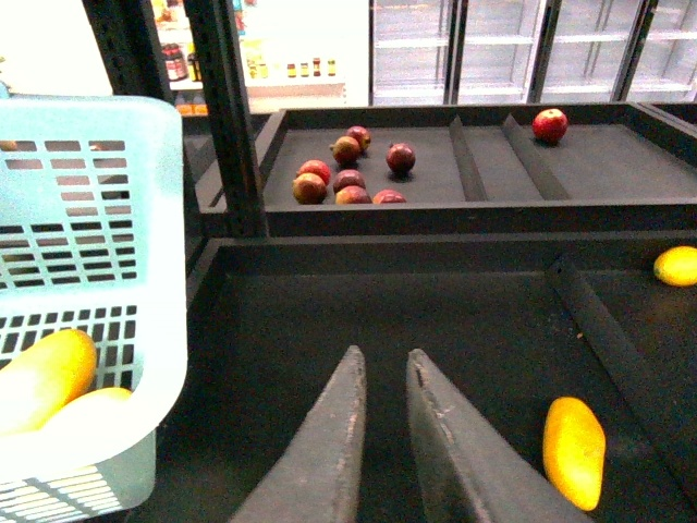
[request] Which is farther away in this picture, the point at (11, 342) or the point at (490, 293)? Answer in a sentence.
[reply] Comparing the point at (11, 342) with the point at (490, 293), the object at greater depth is the point at (490, 293).
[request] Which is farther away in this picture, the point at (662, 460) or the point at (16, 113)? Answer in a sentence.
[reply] Comparing the point at (662, 460) with the point at (16, 113), the object at greater depth is the point at (662, 460).
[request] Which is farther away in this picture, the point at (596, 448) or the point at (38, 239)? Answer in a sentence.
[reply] Comparing the point at (596, 448) with the point at (38, 239), the object at greater depth is the point at (596, 448).
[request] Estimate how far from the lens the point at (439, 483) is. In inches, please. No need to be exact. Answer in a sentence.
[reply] From the viewpoint of this photo, the point at (439, 483) is 3 in away.
